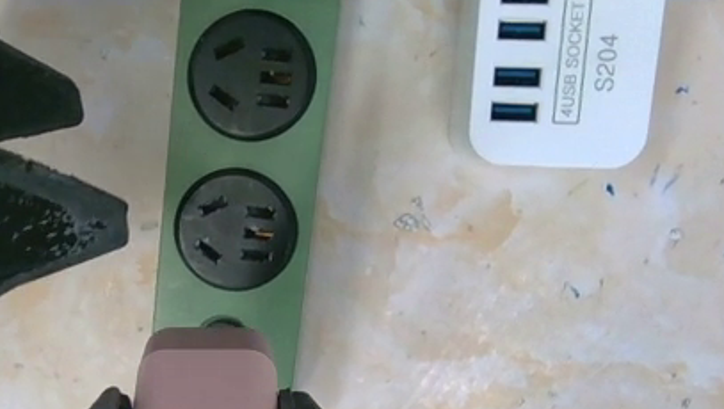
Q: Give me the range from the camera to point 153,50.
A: 251 millimeters
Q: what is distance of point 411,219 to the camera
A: 259 millimeters
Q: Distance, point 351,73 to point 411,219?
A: 51 millimeters
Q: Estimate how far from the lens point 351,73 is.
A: 254 millimeters
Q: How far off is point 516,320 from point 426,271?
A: 34 millimeters
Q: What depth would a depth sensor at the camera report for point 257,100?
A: 223 millimeters
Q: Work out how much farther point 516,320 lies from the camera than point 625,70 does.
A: 37 millimeters
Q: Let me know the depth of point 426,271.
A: 261 millimeters
